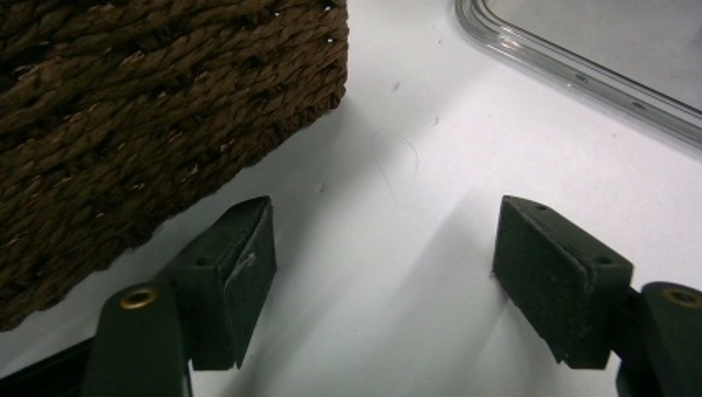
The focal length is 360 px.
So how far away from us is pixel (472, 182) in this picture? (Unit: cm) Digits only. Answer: 11.8
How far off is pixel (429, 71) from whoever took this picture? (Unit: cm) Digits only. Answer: 14.5
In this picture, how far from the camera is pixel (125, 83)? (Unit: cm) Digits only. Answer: 7.5
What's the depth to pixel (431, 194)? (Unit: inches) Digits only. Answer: 4.6
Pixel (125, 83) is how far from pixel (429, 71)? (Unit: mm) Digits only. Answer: 109
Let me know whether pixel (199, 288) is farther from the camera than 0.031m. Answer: Yes
